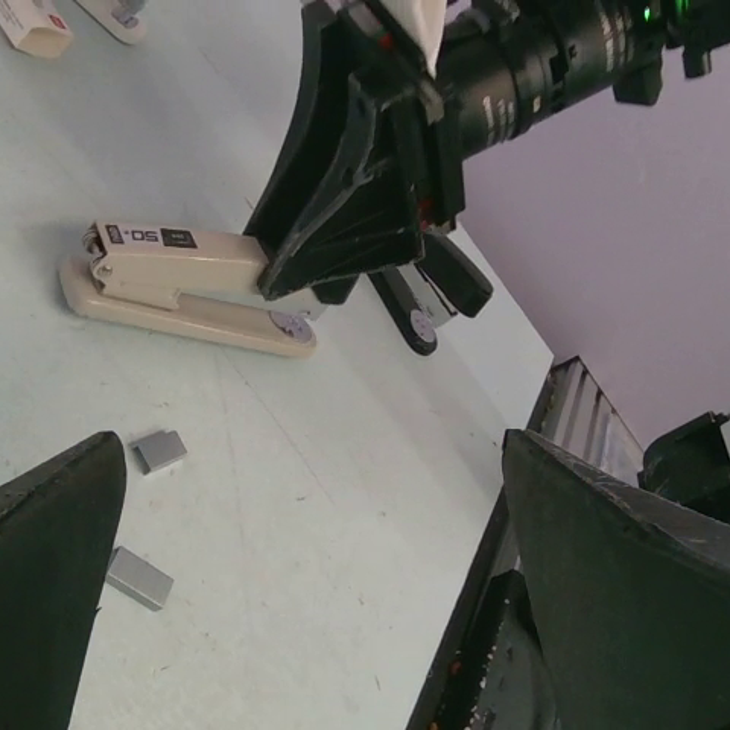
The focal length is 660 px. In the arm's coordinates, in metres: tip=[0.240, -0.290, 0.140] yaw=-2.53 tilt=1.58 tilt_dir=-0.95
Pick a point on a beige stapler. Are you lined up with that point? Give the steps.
Beige stapler: at (161, 280)
Going straight down, the gripper lands at: (53, 606)
Error right in the image ≈ -0.002 m
Error up in the image ≈ 0.137 m
Image right, in the arm's axes = (cos(yaw), sin(yaw)) = (cos(-2.53), sin(-2.53)) = (-0.819, -0.574)
Image up, in the arm's axes = (-sin(yaw), cos(yaw)) = (0.574, -0.819)
Move = error right · image right + error up · image up = -0.002 · (-0.819, -0.574) + 0.137 · (0.574, -0.819) = (0.080, -0.111) m
Goal = tip + move = (0.240, -0.290) + (0.080, -0.111) = (0.320, -0.401) m
Distance to move = √(0.080² + (-0.111)²) = 0.137 m
Lined up (within 0.02 m)? 0.137 ≥ 0.02, so no
